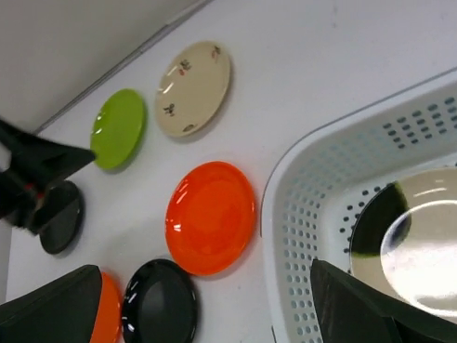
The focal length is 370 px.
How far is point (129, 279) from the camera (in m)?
0.576
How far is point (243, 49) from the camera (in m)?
0.517
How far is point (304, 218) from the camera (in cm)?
36.5
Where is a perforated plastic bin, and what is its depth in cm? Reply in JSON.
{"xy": [450, 120], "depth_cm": 29.5}
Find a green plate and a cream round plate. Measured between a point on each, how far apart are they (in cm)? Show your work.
Green plate: pixel (118, 127), depth ~ 67.0 cm
Cream round plate: pixel (194, 83), depth ~ 56.5 cm
Offset in the image plane ~ 15.2 cm
Depth offset = 67.0 - 56.5 = 10.5 cm
Distance = sqrt(offset in the image plane**2 + depth offset**2) = sqrt(15.2**2 + 10.5**2) = 18.5 cm
